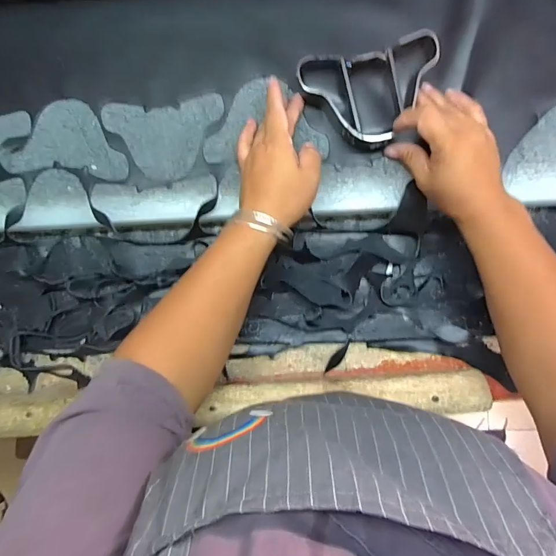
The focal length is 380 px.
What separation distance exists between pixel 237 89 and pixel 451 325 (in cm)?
35.4

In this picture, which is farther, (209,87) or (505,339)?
(209,87)

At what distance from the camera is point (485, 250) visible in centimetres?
36.7

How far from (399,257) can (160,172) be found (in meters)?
0.29

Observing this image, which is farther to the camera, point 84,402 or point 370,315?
point 370,315

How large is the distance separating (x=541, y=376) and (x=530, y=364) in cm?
1.3

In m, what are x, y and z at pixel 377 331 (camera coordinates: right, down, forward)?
(0.112, 0.060, 0.429)

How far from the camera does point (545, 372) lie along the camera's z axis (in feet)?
1.13

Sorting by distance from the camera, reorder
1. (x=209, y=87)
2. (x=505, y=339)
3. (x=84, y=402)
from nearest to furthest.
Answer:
(x=84, y=402) < (x=505, y=339) < (x=209, y=87)

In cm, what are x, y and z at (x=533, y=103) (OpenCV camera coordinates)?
(27.4, -18.7, 41.2)

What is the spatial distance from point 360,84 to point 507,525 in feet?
1.30

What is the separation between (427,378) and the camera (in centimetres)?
41.0

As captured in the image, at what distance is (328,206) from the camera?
420 millimetres

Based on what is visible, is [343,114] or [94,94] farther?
[94,94]

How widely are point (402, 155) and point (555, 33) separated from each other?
207 mm

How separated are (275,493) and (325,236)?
308 millimetres

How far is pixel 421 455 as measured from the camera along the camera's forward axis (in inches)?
9.21

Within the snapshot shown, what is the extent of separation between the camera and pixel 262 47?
427mm

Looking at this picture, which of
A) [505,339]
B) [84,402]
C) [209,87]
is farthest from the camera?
[209,87]

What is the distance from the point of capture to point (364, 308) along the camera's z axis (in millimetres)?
439

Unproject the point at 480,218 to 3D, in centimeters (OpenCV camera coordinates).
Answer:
(19.2, -5.7, 36.3)

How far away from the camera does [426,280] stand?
0.44 m

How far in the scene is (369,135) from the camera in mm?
393
